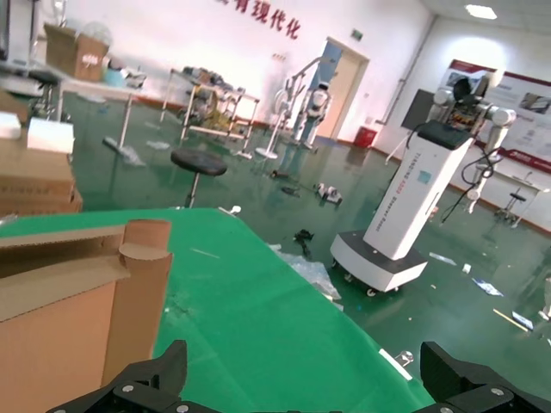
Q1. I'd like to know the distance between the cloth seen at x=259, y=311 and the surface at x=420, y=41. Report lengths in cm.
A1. 732.0 cm

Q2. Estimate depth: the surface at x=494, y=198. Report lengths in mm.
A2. 5761 mm

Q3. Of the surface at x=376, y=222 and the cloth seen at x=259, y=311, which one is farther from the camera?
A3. The surface at x=376, y=222

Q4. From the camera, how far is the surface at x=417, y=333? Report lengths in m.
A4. 2.157 m

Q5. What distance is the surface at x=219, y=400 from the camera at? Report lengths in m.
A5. 0.476 m

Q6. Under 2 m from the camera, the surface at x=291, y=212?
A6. No

